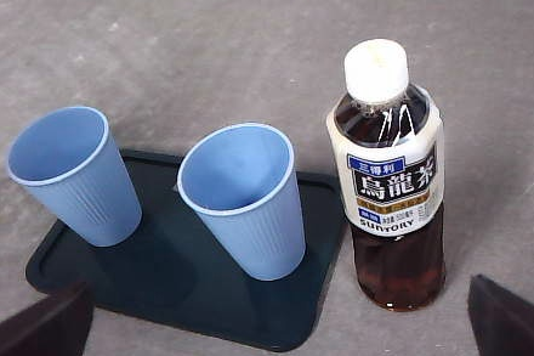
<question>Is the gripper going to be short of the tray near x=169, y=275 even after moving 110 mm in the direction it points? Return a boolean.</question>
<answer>True</answer>
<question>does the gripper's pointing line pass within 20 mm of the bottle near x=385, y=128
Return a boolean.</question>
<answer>False</answer>
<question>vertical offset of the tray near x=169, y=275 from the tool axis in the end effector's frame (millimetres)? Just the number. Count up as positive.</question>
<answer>-178</answer>
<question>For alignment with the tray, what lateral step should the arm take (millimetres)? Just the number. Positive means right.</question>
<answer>-92</answer>
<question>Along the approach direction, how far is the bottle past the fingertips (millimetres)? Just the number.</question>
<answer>160</answer>
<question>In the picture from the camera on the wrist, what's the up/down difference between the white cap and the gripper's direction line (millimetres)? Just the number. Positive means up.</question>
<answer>21</answer>
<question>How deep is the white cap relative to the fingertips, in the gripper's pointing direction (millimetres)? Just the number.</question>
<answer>163</answer>
